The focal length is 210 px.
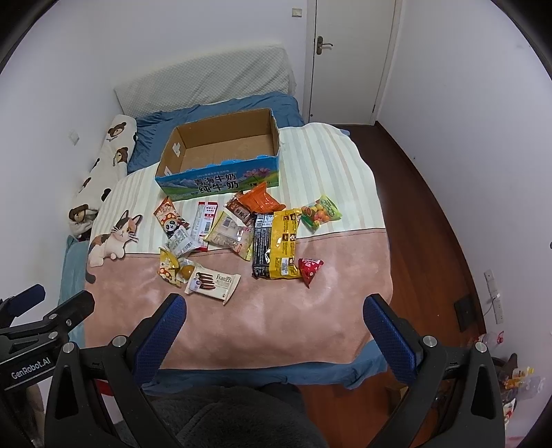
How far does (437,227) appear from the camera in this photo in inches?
53.65

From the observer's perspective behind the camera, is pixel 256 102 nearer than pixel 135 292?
No

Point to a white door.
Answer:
(348, 59)

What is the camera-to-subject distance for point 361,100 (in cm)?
169.0

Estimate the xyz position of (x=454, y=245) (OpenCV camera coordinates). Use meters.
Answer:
(1.469, 0.100, 1.273)

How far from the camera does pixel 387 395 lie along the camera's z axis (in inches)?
33.26

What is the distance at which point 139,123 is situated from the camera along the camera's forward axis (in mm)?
1335

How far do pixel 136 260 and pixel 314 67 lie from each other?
1867 millimetres

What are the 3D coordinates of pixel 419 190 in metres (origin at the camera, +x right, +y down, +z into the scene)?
(1.288, -0.382, 1.545)

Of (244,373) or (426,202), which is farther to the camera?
(426,202)

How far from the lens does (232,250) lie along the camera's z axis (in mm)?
508

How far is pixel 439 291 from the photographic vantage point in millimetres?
1124

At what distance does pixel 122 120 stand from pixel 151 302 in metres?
1.52

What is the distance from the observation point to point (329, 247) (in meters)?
0.47

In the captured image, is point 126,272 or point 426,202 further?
point 426,202

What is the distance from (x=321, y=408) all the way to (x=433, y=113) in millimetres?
2166

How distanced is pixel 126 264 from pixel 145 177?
0.30 metres

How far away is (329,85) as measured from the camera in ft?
5.06
